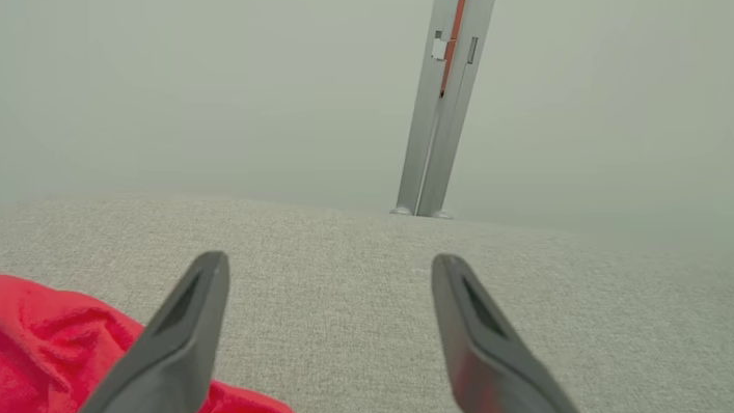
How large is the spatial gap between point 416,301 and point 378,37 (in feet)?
1.52

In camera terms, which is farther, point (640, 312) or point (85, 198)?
point (85, 198)

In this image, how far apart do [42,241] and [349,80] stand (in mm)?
471

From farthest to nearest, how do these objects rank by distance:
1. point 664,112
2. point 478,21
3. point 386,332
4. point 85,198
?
point 664,112, point 478,21, point 85,198, point 386,332

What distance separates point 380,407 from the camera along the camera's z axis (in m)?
0.25

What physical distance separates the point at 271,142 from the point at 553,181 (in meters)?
0.43

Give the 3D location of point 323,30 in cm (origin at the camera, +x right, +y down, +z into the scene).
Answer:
(-6.1, -23.5, 69.3)

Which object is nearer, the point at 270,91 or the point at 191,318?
the point at 191,318

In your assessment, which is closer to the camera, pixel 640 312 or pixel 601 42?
pixel 640 312

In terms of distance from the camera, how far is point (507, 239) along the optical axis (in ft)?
1.53

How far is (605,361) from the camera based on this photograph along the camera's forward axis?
314 mm

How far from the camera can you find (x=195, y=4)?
2.189 ft

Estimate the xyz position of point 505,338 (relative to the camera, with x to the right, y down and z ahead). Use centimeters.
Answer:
(2.3, 2.2, 8.5)

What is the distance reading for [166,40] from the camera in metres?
0.68

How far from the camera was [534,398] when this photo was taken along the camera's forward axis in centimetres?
7.3

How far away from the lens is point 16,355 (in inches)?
7.59

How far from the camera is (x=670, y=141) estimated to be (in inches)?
30.87

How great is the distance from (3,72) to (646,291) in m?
0.82

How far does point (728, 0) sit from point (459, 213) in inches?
17.29

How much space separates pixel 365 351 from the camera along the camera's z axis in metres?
0.29

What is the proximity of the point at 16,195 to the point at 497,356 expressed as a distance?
889mm

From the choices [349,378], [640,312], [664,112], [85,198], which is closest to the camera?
[349,378]

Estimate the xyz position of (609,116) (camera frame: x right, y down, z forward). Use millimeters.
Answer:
(341, -126, 765)
